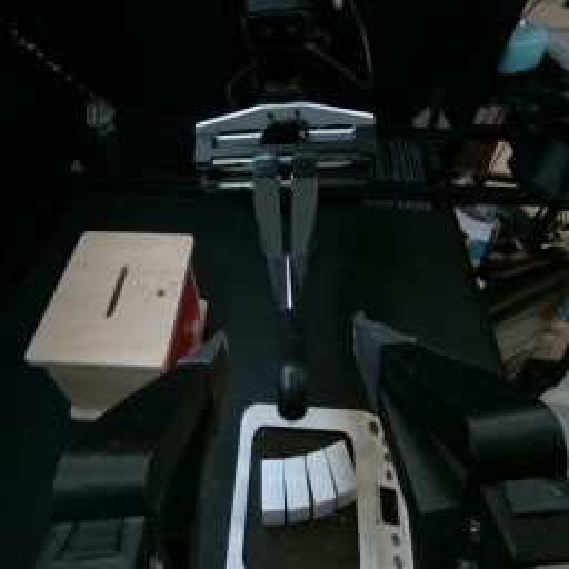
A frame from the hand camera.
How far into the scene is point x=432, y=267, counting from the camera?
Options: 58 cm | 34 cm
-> 58 cm
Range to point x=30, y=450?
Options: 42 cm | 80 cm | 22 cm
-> 42 cm
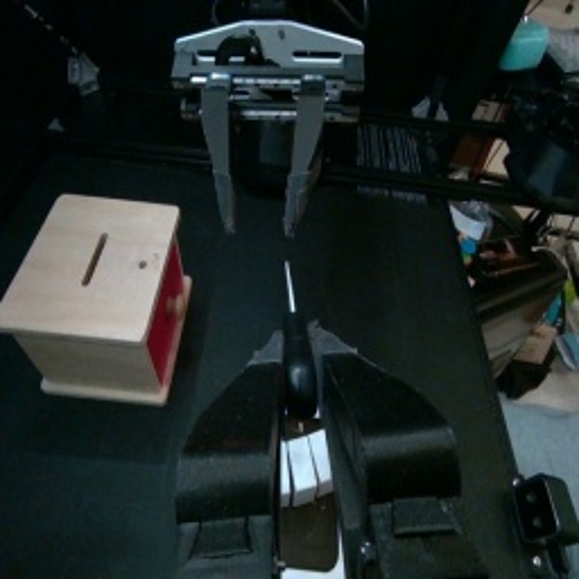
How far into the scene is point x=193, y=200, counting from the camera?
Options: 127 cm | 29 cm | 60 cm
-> 60 cm
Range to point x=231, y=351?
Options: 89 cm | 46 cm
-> 46 cm
